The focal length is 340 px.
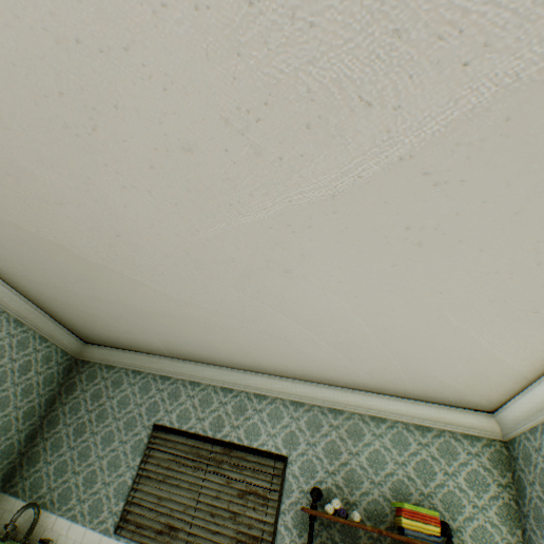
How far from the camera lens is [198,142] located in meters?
1.68

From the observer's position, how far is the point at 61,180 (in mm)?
2103

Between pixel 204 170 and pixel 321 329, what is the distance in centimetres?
182

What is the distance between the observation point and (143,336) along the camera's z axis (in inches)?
166

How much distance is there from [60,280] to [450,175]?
3.55 meters

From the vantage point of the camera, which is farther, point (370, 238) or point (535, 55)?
point (370, 238)

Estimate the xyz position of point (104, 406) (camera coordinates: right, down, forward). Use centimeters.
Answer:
(-230, 184, 447)

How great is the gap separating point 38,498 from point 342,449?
145 inches

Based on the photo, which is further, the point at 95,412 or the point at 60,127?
the point at 95,412

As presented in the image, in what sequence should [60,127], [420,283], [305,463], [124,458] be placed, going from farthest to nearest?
[124,458]
[305,463]
[420,283]
[60,127]

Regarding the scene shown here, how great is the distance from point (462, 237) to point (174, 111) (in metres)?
1.60

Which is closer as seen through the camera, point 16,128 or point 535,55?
point 535,55

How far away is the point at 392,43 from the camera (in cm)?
121

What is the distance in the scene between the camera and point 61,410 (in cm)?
452

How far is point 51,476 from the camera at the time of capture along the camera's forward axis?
4.03 metres

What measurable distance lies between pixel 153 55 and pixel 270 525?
4.18m

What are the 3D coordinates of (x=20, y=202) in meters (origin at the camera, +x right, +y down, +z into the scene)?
(-1.90, -0.52, 2.39)

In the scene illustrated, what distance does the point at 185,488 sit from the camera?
12.6 ft

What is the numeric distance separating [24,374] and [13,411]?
1.48ft

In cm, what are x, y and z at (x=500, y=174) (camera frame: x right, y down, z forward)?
(98, -42, 154)

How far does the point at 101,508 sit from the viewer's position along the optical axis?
376 cm

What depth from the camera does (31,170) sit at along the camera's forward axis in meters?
2.07

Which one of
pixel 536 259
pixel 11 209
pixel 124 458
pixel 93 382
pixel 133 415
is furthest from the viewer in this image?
pixel 93 382
